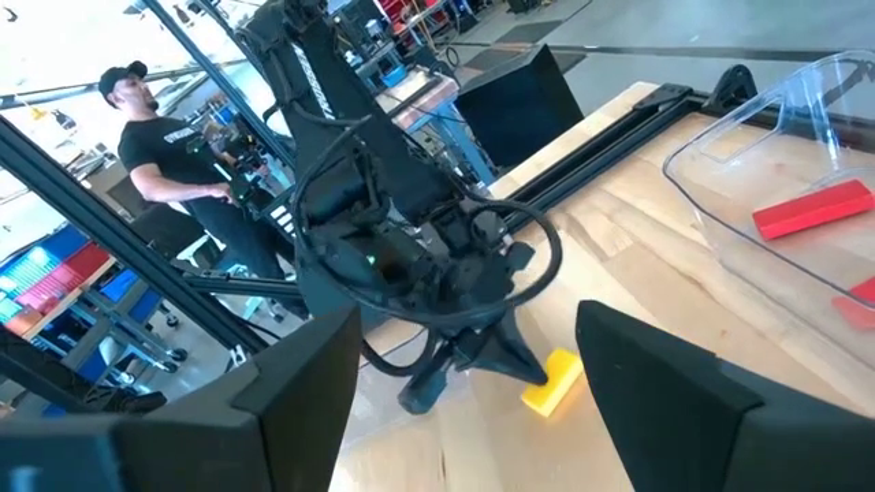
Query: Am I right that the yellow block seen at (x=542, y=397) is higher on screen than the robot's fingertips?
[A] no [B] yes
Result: [A] no
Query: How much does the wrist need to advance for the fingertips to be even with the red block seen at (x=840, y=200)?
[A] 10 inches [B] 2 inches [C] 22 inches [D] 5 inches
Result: [A] 10 inches
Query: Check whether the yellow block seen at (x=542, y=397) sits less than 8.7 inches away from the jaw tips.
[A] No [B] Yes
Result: [A] No
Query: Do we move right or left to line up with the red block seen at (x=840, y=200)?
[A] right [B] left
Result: [A] right
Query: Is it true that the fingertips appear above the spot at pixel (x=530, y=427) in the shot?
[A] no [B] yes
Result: [B] yes
